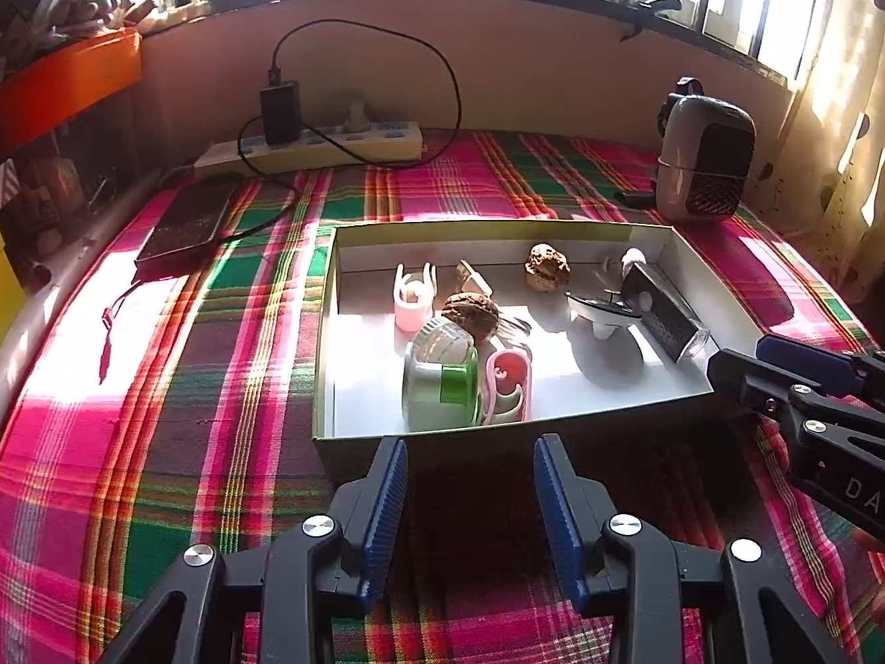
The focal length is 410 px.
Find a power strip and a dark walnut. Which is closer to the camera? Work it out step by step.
Power strip: pixel (392, 140), depth: about 38.8 cm
Dark walnut: pixel (474, 312), depth: about 20.8 cm
Comparison: 20.8 < 38.8
Answer: dark walnut
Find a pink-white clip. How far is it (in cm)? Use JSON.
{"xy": [414, 294], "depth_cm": 22.7}
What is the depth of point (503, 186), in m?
0.380
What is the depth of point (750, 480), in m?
0.173
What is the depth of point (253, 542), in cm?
13.8
